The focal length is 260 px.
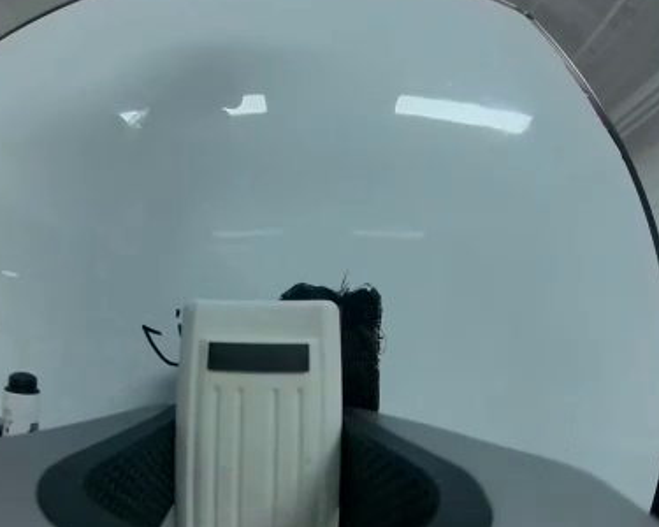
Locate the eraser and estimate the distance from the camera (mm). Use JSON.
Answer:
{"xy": [255, 450], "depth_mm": 67}

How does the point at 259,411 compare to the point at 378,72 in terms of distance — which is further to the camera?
the point at 378,72

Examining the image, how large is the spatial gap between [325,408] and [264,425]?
0.020m

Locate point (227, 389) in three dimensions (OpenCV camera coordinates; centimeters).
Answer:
(-2.9, 3.8, 7.1)

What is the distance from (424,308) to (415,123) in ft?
0.432

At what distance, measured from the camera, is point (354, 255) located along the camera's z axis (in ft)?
0.482

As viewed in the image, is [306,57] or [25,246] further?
[306,57]

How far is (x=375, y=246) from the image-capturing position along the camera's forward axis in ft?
0.493

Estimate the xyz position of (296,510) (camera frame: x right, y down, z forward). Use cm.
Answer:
(-0.6, 7.6, 6.3)

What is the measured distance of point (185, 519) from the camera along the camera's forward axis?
5.3 centimetres

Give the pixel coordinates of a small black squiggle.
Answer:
[157,350]

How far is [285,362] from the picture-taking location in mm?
77

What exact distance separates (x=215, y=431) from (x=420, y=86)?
0.266 meters

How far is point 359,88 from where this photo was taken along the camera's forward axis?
19.1 centimetres

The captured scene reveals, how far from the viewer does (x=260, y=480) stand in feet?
0.210

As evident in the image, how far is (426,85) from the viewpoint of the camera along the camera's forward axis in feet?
0.682

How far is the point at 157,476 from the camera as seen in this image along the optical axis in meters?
0.054

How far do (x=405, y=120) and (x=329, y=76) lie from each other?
0.068 metres

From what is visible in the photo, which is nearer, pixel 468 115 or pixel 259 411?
pixel 259 411
